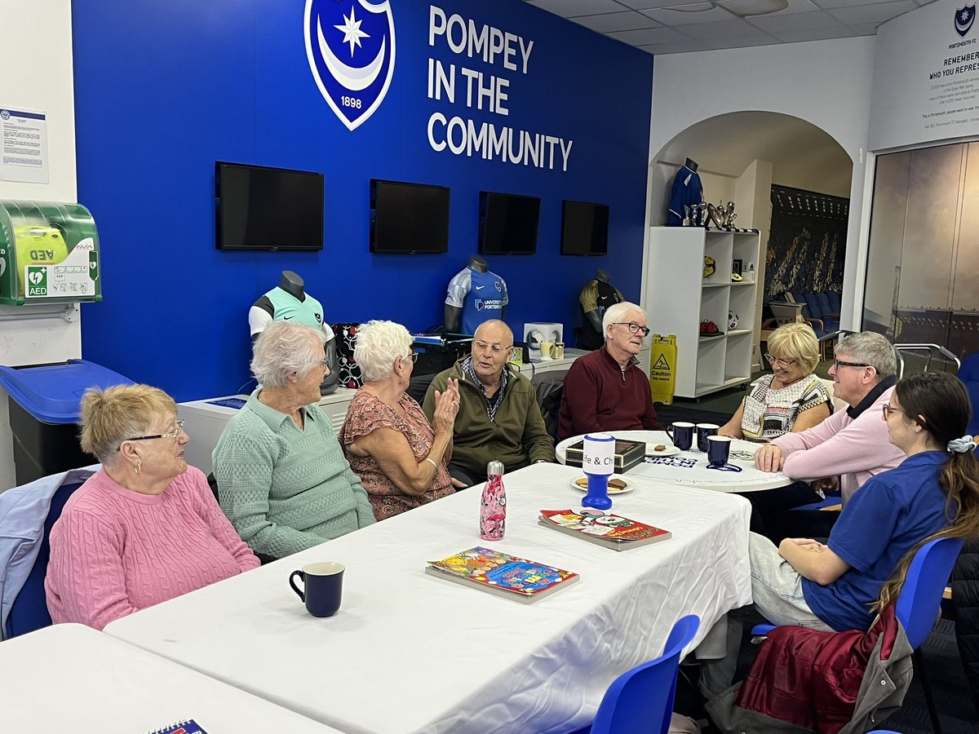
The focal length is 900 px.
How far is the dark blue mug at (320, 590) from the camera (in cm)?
181.3
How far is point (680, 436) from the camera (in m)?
3.71
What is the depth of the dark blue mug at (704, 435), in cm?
375.2
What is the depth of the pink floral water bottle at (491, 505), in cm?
236.3
